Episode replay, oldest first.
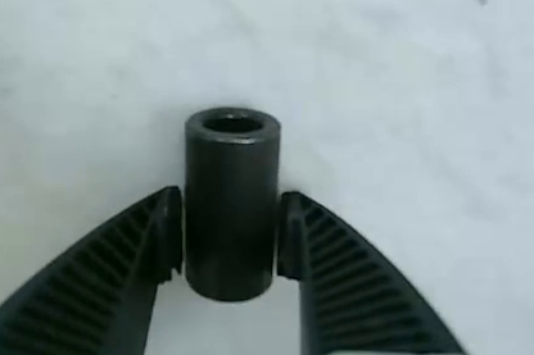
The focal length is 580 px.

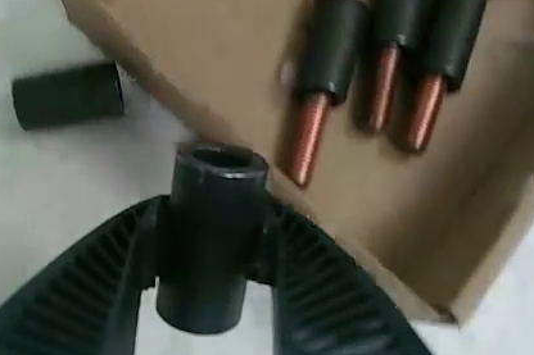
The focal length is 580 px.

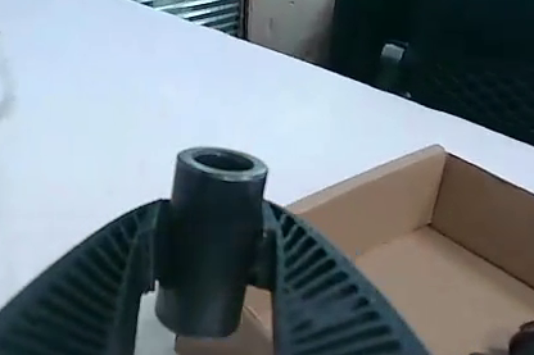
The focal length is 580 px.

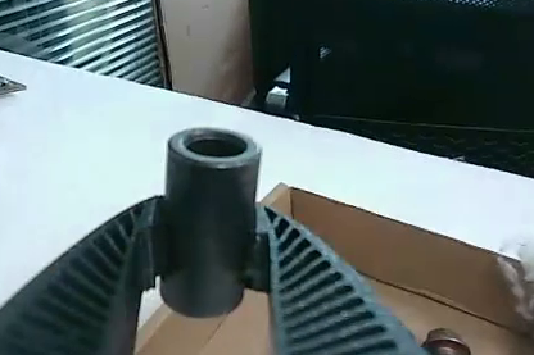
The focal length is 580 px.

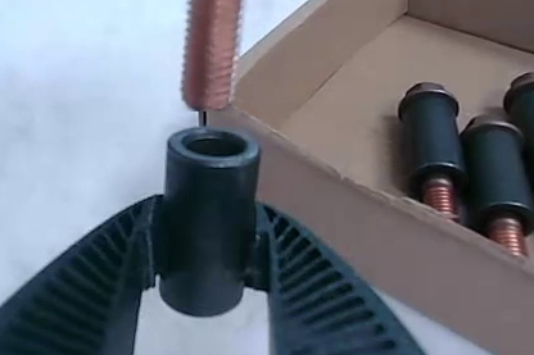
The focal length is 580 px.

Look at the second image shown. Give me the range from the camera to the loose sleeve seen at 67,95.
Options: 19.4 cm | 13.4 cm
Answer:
19.4 cm
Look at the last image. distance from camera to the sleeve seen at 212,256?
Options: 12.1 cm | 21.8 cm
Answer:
12.1 cm
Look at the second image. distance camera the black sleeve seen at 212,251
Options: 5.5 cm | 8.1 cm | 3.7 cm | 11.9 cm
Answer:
11.9 cm
